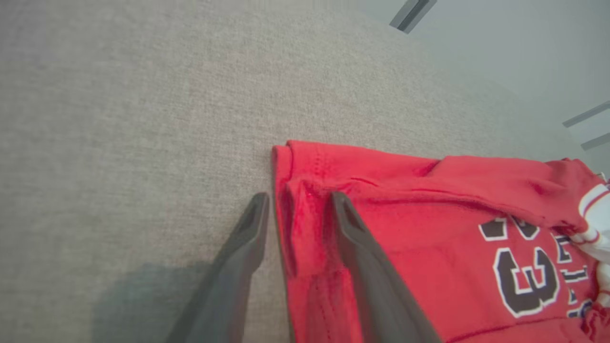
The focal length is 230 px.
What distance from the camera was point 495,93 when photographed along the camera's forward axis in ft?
1.00

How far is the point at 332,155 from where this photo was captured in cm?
12.1

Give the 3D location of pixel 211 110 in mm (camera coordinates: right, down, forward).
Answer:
(-45, -34, 111)

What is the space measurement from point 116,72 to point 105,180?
5.3cm

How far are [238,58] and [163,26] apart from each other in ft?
0.14

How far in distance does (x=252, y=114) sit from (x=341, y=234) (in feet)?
0.25

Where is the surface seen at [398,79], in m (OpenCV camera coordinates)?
(0.079, -0.087, 0.197)

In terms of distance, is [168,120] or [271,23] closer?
[168,120]

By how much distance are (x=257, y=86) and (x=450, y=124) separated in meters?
0.17

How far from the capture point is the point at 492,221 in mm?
166

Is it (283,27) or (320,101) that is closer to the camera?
(320,101)

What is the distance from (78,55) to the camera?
9.7 centimetres

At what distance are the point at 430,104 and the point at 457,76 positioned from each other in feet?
0.36

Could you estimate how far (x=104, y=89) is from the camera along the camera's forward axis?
3.75 inches

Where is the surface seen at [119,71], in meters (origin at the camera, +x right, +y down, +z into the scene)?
(-0.084, -0.049, 0.101)

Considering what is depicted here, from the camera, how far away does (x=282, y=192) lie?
0.359 feet

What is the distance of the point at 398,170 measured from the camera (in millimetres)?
140

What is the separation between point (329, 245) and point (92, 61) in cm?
13.4

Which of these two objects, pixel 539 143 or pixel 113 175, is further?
pixel 539 143

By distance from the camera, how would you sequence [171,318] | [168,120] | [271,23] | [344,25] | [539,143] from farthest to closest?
[539,143], [344,25], [271,23], [168,120], [171,318]

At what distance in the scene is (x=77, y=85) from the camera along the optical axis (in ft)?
0.30

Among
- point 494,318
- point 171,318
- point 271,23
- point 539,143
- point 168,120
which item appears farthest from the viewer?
point 539,143

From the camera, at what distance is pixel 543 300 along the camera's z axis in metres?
0.16
